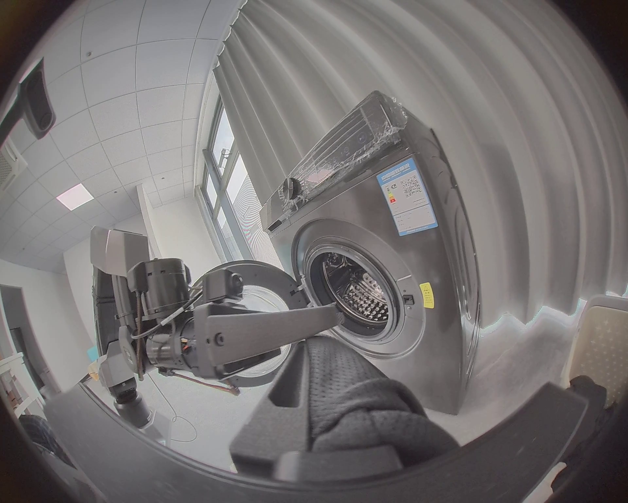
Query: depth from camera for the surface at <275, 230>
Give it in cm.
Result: 59.3 cm
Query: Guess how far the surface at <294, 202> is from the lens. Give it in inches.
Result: 17.2 in
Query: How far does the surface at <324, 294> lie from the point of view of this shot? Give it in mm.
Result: 604 mm
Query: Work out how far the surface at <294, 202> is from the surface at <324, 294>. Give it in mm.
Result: 343 mm
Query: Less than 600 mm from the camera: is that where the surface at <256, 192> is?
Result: No
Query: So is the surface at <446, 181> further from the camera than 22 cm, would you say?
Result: Yes
